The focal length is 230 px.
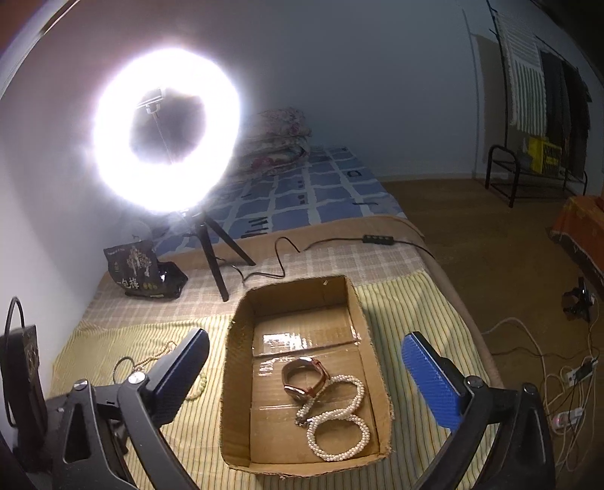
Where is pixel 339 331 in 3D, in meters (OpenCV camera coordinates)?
(0.053, 0.102, 0.330)

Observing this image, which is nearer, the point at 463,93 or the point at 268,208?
the point at 268,208

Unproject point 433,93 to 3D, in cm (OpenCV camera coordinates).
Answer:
(93.5, -121.5, 114.5)

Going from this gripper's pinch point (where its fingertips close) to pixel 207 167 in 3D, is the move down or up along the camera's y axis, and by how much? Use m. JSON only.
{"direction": "up", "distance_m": 0.190}

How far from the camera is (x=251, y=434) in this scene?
8.93 inches

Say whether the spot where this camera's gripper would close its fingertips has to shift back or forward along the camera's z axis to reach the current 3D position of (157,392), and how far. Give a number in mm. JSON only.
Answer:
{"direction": "back", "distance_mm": 67}

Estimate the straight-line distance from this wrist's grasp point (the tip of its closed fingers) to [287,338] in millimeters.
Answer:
224

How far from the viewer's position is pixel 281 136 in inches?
37.48

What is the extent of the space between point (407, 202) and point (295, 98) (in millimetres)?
989

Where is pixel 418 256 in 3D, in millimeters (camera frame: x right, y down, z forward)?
(231, -10, 426)

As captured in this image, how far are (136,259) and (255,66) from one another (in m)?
1.419

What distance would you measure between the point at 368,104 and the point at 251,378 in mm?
1650

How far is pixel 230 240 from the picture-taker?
471 millimetres

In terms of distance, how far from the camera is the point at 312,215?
0.678m

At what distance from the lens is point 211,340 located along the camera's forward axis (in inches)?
14.20

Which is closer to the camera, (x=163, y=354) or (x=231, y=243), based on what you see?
(x=163, y=354)

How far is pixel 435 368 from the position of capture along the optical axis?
0.254 feet

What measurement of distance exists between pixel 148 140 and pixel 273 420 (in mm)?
472

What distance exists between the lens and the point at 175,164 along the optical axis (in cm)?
32.7

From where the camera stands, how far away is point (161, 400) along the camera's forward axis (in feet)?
0.205

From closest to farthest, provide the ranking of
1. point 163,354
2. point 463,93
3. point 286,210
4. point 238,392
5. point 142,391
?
point 142,391, point 238,392, point 163,354, point 286,210, point 463,93

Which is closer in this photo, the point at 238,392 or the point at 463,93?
the point at 238,392

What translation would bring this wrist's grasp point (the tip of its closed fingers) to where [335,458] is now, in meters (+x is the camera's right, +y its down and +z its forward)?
(0.034, 0.180, 0.056)

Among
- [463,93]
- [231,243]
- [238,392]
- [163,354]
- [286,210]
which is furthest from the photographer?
[463,93]

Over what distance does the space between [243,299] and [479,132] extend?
208.9cm

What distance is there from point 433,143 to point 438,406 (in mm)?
1886

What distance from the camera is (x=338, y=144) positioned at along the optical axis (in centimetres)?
145.5
